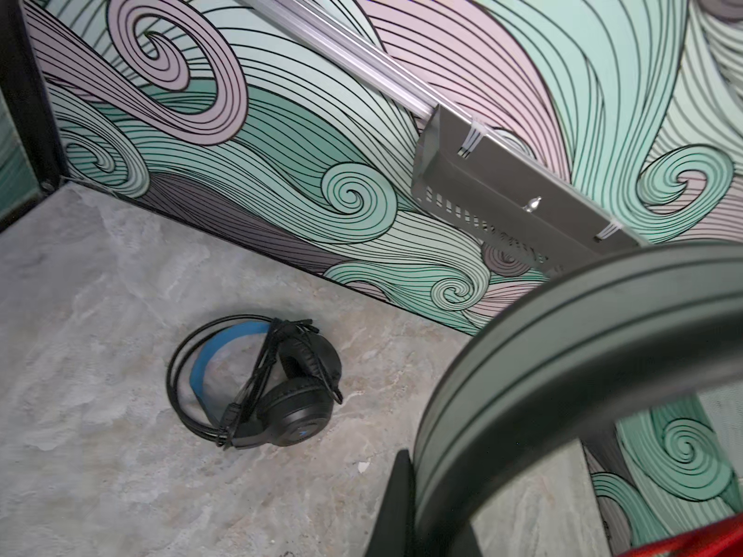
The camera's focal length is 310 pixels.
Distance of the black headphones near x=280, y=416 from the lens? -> 39.7 cm.
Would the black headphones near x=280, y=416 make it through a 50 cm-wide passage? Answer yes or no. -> Yes.
